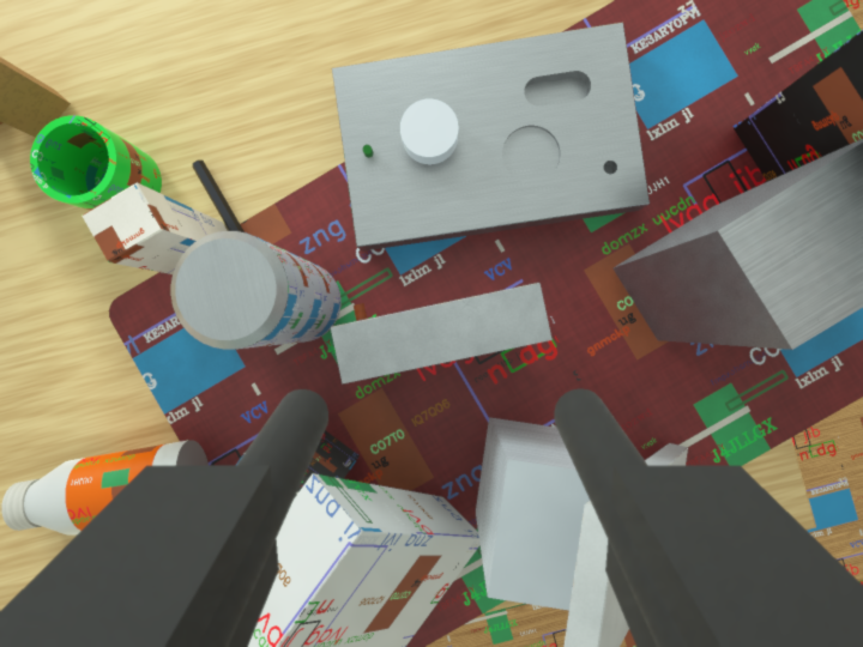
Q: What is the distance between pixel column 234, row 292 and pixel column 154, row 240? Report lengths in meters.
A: 0.069 meters
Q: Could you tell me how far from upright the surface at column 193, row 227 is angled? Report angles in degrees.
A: 0°
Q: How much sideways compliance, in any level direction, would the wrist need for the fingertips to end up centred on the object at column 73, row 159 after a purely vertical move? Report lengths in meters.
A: 0.249 meters
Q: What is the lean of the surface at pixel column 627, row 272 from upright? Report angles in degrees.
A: 0°
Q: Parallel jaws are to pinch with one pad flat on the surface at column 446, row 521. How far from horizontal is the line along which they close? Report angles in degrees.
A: 0°
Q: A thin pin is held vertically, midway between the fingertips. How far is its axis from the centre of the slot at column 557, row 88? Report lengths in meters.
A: 0.188 meters
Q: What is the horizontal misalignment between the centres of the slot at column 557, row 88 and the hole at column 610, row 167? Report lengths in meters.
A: 0.060 meters
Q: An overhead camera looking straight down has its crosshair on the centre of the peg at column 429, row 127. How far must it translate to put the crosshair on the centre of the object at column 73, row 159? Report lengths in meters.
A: 0.209 meters
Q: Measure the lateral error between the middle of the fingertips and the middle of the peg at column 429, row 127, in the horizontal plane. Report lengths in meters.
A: 0.145 meters
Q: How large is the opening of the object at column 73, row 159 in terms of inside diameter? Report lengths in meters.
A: 0.043 meters
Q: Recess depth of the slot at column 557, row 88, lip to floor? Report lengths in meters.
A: 0.010 meters
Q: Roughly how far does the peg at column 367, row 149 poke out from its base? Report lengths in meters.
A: 0.008 meters
